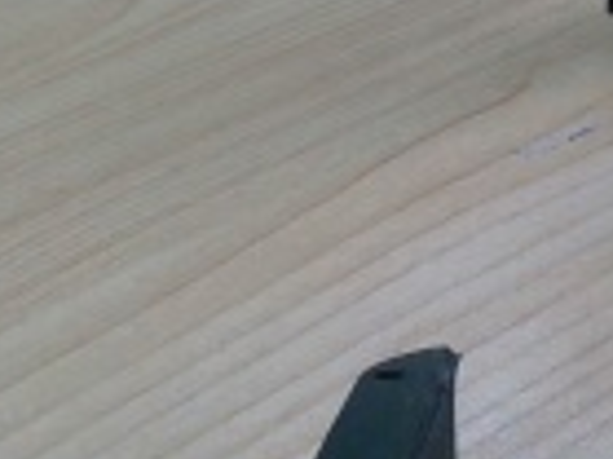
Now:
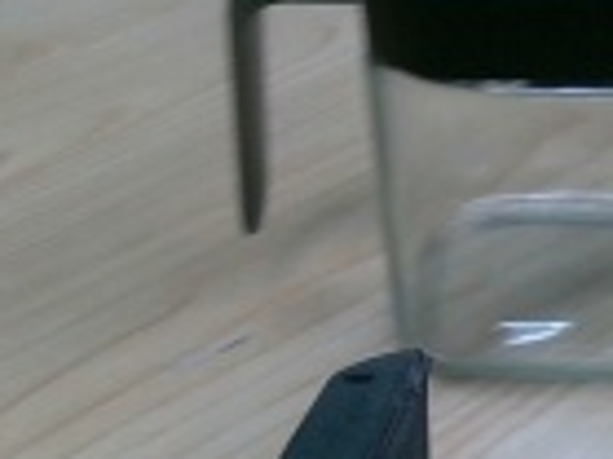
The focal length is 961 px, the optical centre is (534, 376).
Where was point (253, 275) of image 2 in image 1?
[585, 68]
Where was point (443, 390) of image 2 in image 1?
out of view
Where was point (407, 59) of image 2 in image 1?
out of view
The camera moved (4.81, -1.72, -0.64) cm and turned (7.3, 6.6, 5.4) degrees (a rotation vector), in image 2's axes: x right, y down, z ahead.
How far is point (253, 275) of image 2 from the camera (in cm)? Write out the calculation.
Same point in image 1: (585, 68)
Lens distortion: small
Corrected for the turn = (585, 68) rotated by (-7.3, -6.6, -5.4) degrees = (452, 200)
Shift in x = 452 - 253 = 199 px
Pixels from centre = 452 - 534 = -82 px
Depth = (focal length * move right - pixels from centre * move ahead) / shift = (961 * 4.81 - (-82) * (-0.64)) / 199 = (4622.41 - 52.48) / 199 = 4569.93 / 199 = 23.0 cm
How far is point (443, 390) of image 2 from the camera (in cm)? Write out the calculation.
Same point in image 1: out of view, so can't triangulate
Depth by eye ~ 19.7 cm
